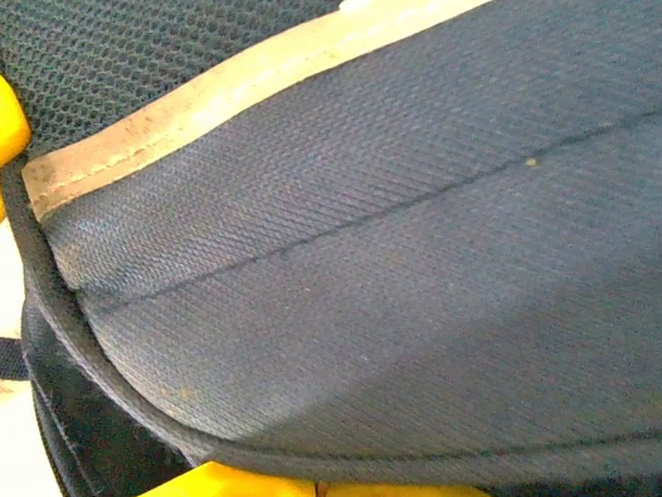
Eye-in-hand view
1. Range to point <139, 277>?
8 cm
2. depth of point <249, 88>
8 cm
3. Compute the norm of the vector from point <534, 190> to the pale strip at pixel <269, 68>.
5 cm
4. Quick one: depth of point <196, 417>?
7 cm
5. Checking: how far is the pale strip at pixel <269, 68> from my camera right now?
8 cm
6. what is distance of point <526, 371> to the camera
7 cm
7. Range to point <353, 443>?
7 cm
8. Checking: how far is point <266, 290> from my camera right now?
8 cm
